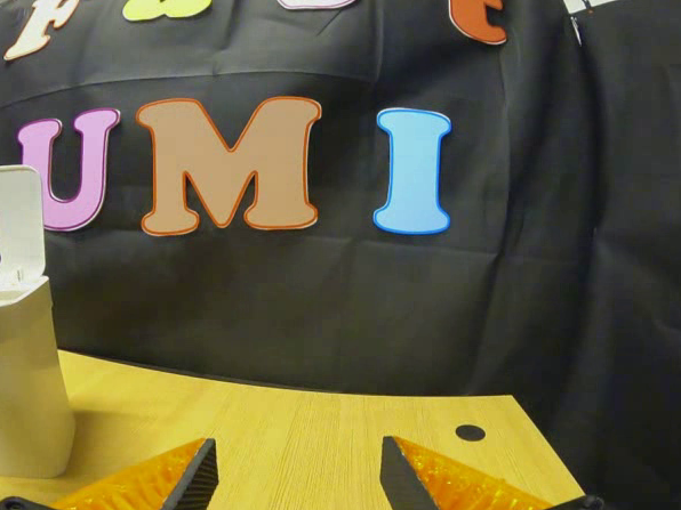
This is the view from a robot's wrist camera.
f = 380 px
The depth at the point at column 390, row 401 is 0.62 meters.
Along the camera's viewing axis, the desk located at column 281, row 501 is 0.34 meters out.
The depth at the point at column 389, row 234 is 0.70 meters.
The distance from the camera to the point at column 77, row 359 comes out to 0.64 meters.
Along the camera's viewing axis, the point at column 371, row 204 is 0.69 meters out.
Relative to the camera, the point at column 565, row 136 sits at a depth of 0.71 meters.
